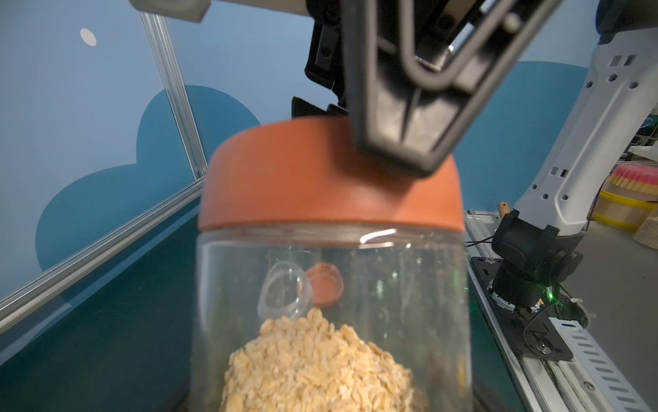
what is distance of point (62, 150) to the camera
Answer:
38.6 cm
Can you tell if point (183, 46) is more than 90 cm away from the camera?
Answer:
nope
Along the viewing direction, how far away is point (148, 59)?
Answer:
51.4 cm
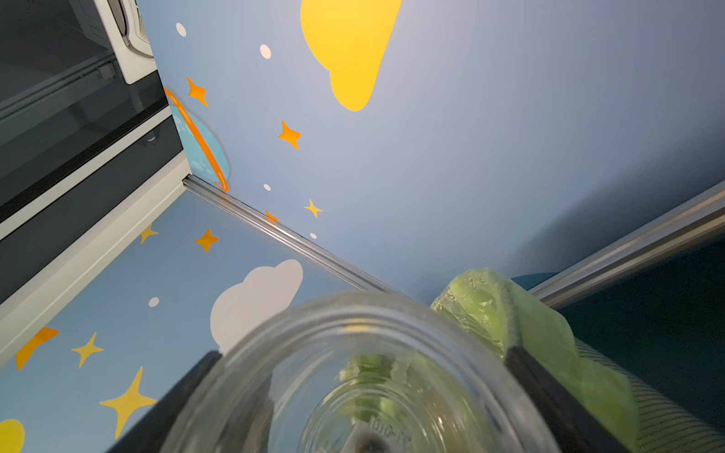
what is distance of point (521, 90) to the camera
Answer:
36.6 cm
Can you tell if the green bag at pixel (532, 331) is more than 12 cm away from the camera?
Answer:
yep
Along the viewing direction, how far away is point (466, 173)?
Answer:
49.6 cm
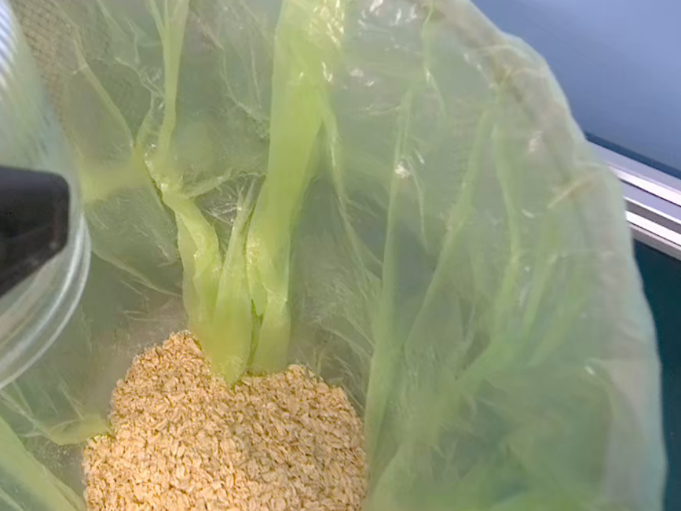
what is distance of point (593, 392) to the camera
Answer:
13.5 cm
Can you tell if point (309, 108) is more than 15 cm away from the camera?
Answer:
yep
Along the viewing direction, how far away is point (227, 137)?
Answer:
25.6 cm
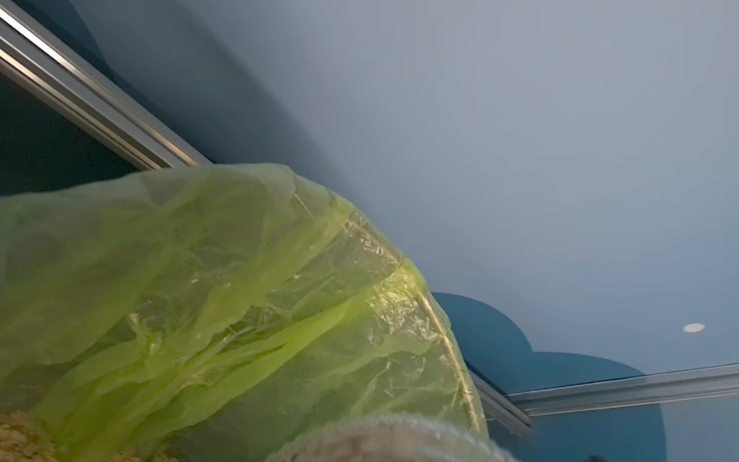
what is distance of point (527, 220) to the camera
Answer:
41.3 cm
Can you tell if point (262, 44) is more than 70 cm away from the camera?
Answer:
nope
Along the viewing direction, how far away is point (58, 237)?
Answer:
10.1 cm
